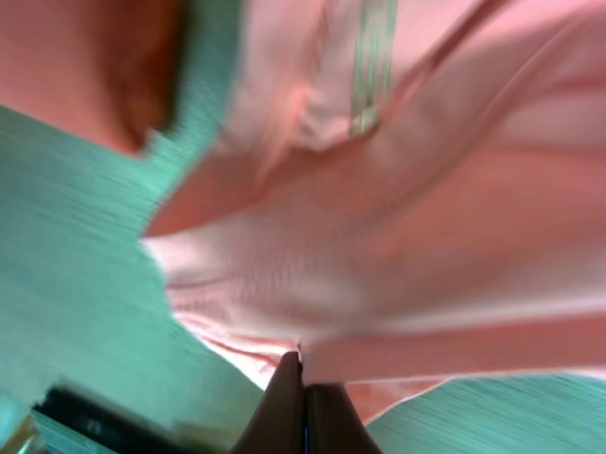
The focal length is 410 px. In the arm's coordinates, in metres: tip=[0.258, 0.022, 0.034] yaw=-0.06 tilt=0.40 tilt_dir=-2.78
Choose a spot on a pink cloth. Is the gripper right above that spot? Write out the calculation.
Pink cloth: pixel (476, 241)
Going straight down, the gripper lands at: (362, 254)
Gap right in the picture ≈ 0.031 m
Gap up in the picture ≈ 0.015 m
Picture right, in the arm's axes = (cos(yaw), sin(yaw)) = (cos(-0.06), sin(-0.06)) = (0.998, -0.060)
Picture up, in the arm's axes = (-sin(yaw), cos(yaw)) = (0.060, 0.998)
Move = gap right × picture right + gap up × picture up = 0.031 × (0.998, -0.060) + 0.015 × (0.060, 0.998) = (0.032, 0.013) m
Goal = tip + move = (0.258, 0.022) + (0.032, 0.013) = (0.290, 0.035) m
Length of the move = √(0.032² + 0.013²) = 0.035 m
Lined up (within 0.02 m)? 0.035 ≥ 0.02, so no
